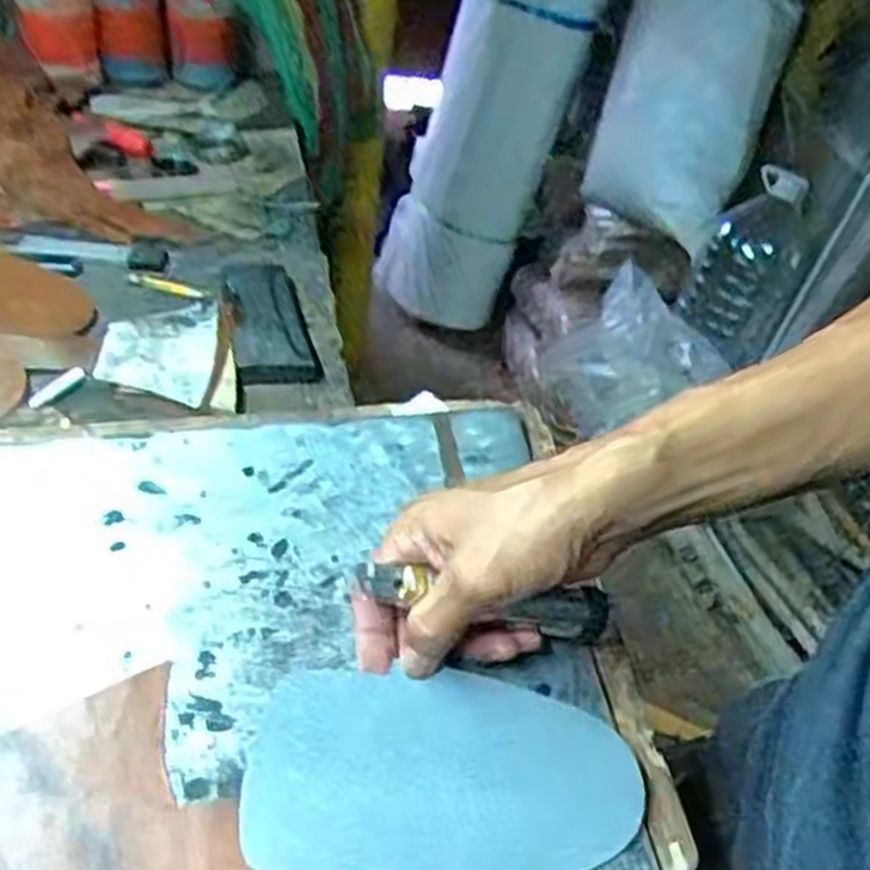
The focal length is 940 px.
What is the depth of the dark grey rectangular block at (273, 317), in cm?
68.4
